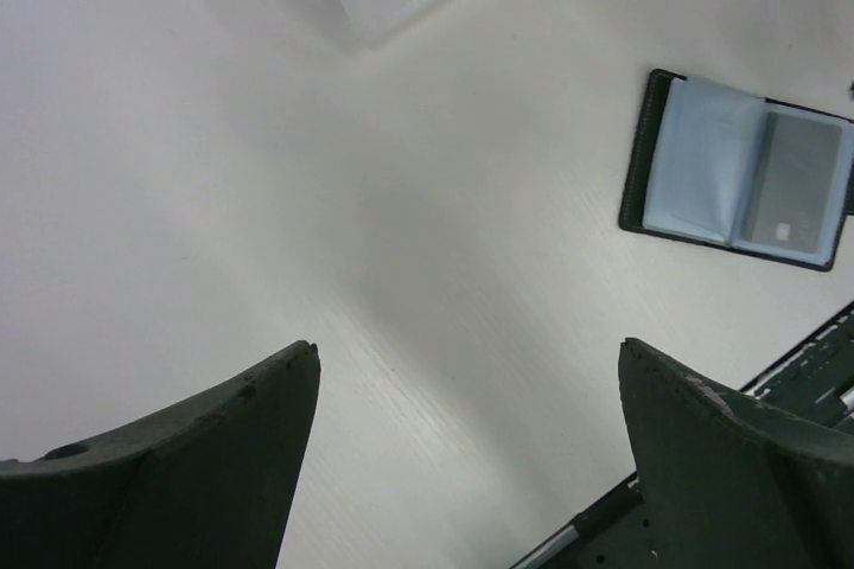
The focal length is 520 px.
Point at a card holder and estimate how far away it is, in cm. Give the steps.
Pixel: (744, 159)
Edges: (771, 260), (805, 107)
Size in the image = sqrt((805 - 771)^2 + (260 - 107)^2) = 157 px
True size ≈ 10.2 cm
Distance = focal length * true size / size in the image = 520 * 10.2 / 157 = 33.8 cm
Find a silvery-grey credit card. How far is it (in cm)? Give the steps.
Pixel: (785, 213)
Edges: (778, 246), (806, 119)
Size in the image = sqrt((806 - 778)^2 + (246 - 119)^2) = 130 px
True size ≈ 8.6 cm
Distance = focal length * true size / size in the image = 520 * 8.6 / 130 = 34.4 cm
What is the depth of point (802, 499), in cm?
6.6
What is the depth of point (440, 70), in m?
0.313
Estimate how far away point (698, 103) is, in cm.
33.0
